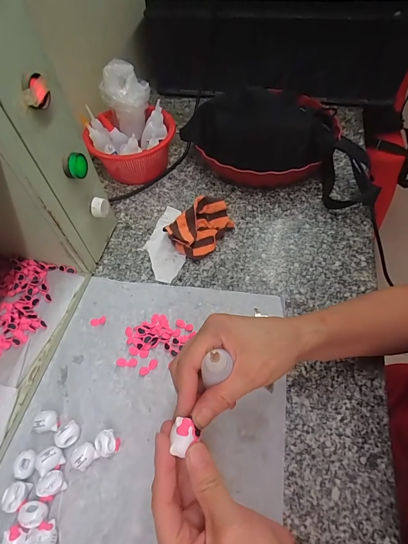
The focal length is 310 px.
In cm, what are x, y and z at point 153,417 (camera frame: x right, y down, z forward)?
(-5.6, 16.3, 32.8)

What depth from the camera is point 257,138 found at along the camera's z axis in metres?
0.495

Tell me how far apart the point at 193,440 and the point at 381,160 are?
1.057 m

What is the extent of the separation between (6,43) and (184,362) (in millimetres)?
297

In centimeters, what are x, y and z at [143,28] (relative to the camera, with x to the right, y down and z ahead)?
(-12.2, -48.9, 65.8)

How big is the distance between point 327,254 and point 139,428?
1.121ft

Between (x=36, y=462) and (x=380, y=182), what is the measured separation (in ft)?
3.765

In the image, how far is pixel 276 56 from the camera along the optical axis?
660 millimetres

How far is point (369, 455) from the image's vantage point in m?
0.300

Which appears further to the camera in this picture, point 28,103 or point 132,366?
point 132,366

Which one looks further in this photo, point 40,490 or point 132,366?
point 132,366

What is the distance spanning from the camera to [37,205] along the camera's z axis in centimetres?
32.9

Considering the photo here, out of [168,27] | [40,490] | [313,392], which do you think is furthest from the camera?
[168,27]

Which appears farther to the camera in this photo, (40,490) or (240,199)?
(240,199)

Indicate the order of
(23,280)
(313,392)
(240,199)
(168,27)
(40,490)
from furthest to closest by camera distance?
(168,27) → (240,199) → (23,280) → (313,392) → (40,490)

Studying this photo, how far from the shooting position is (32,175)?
30.8cm

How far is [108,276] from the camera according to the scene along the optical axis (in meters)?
0.444

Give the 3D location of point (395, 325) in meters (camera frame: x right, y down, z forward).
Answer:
(0.189, 0.055, 0.301)

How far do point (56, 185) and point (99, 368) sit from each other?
21.6cm

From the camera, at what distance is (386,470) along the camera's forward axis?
293 mm

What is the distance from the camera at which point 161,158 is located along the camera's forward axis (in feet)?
1.708

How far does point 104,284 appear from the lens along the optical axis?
0.434m

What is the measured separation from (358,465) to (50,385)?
348 mm
